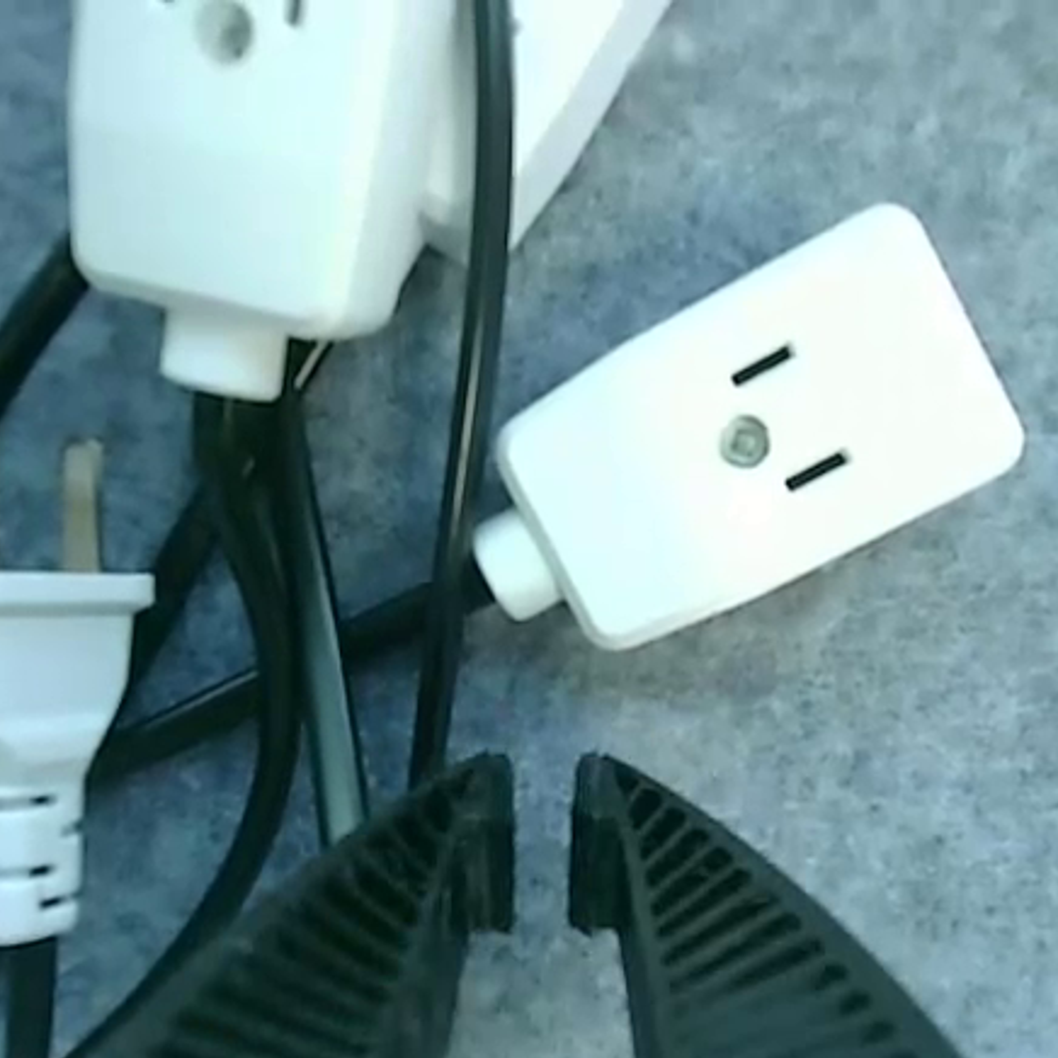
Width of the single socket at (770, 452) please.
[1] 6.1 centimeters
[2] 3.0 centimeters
[2]
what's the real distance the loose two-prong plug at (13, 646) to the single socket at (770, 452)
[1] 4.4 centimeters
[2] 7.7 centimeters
[2]
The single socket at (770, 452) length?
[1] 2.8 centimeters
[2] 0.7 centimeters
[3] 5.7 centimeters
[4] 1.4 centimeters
[3]
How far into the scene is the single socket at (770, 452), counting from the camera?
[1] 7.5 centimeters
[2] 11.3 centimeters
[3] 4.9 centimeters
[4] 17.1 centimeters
[2]
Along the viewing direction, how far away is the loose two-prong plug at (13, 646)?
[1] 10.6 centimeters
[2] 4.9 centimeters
[1]
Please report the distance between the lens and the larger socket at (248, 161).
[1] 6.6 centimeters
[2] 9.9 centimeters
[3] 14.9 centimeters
[2]
